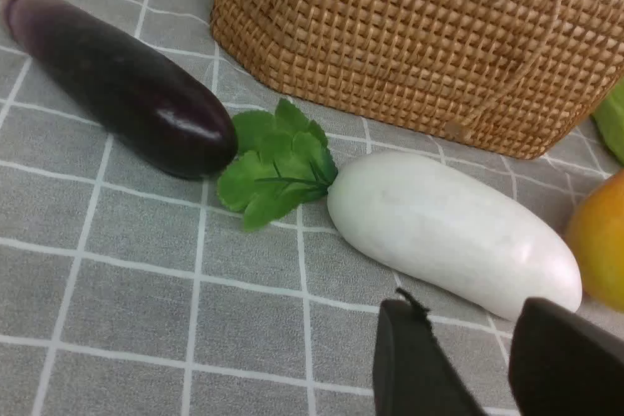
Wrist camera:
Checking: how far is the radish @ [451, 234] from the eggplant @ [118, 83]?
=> Roughly 158 millimeters.
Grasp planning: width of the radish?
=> Roughly 51 millimeters.
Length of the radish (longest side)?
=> Roughly 120 millimeters.
